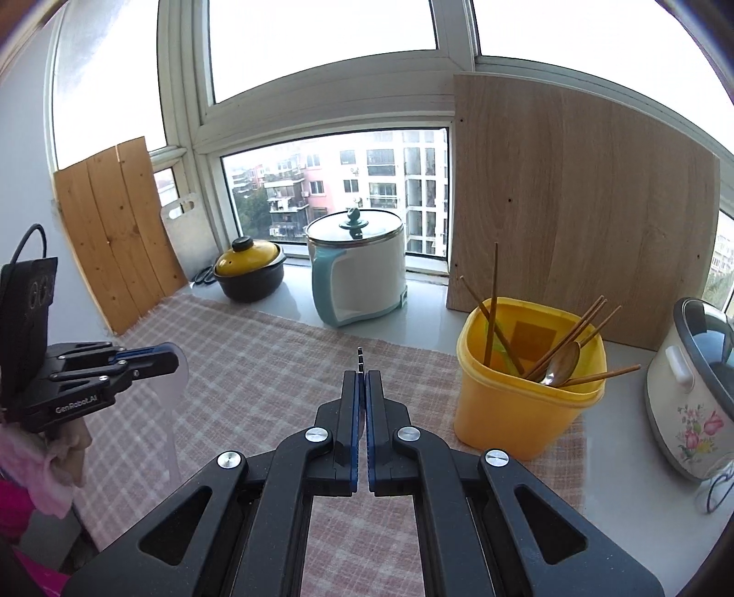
<question>Does the camera see the spot at <192, 452> at a greater distance than the yellow plastic holder at <526, 385>? Write 1 for yes and 0 for no.</question>
<answer>1</answer>
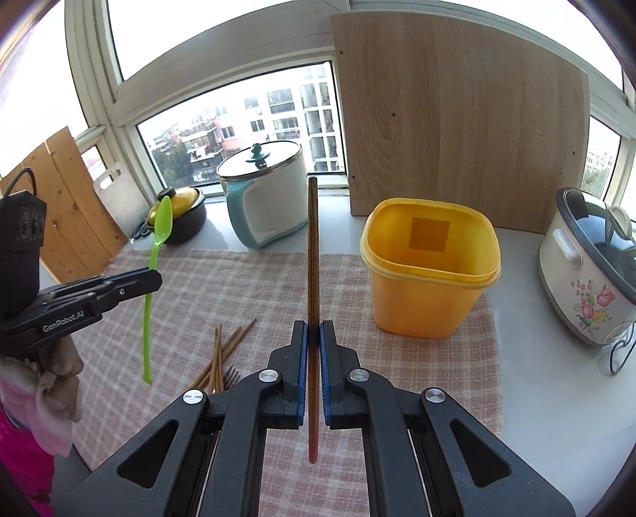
<question>Does the camera see the wooden board at <457, 119> at a greater distance than the spot at <337, 151>? Write 1 for yes and 0 for no.</question>
<answer>0</answer>
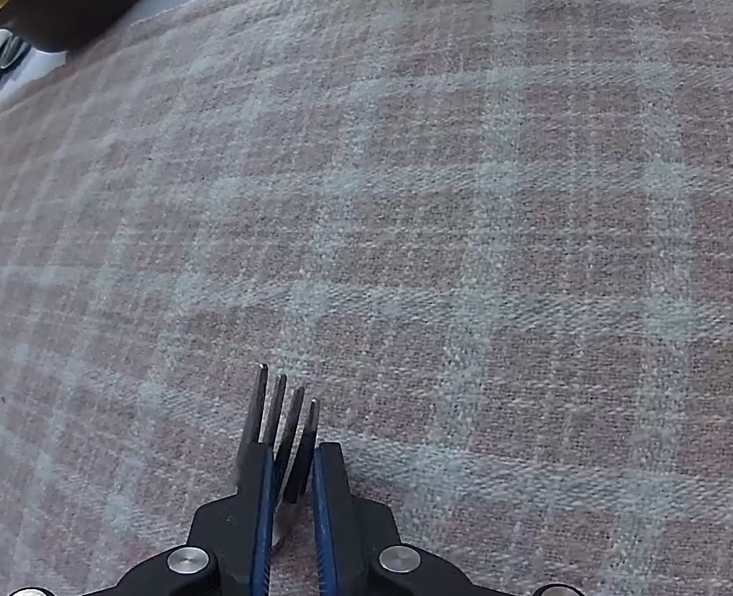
<question>Does the camera see the spot at <178, 237> at a greater distance than the fork at <279, 429>? Write 1 for yes and 0 for no.</question>
<answer>1</answer>
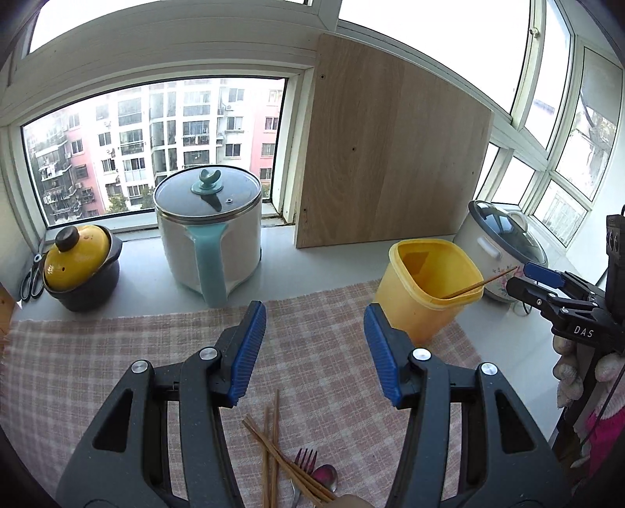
<question>Does the camera see the white electric cooking pot at <211, 227> at a greater distance than the spot at <424, 225>? Write 1 for yes and 0 for no.</question>
<answer>0</answer>
